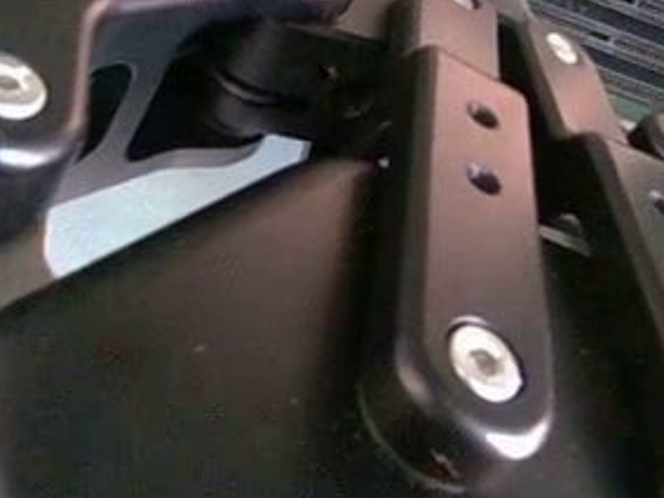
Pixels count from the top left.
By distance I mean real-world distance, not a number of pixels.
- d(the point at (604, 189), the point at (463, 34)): 2.4 cm
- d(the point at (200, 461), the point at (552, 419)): 2.3 cm
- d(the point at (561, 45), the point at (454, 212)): 4.9 cm
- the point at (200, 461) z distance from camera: 5.7 cm
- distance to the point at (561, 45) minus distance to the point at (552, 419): 5.0 cm
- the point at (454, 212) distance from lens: 7.4 cm
